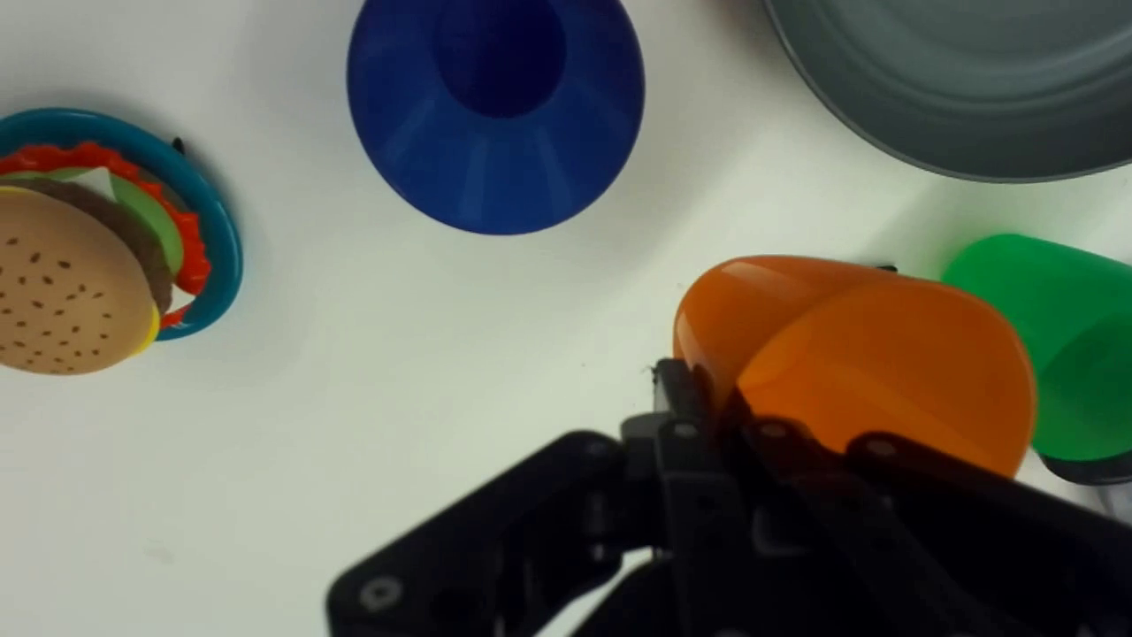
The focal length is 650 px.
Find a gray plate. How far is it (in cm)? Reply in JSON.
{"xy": [980, 85], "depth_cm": 25.0}
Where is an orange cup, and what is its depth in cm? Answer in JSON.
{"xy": [859, 350], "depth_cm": 20.0}
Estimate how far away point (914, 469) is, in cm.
11.3
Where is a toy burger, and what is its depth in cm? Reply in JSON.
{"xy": [119, 240], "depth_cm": 21.6}
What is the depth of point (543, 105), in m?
0.242
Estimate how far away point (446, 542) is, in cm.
9.6
